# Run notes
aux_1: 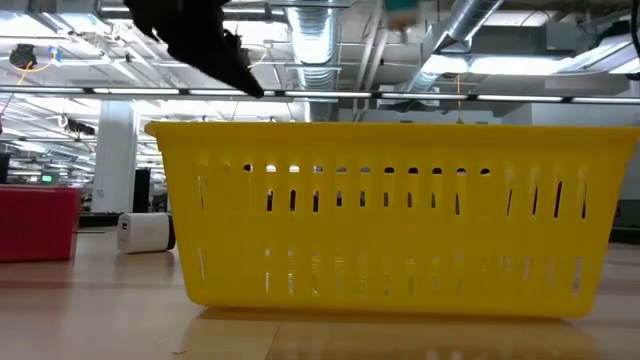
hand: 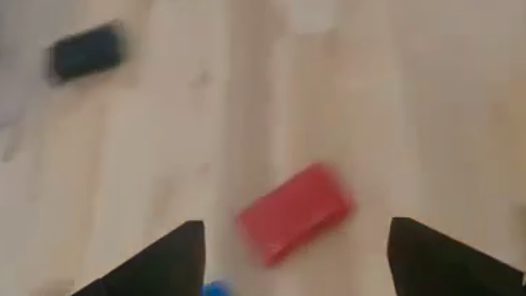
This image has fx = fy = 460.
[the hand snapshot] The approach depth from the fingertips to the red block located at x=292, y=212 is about 0.146 m.
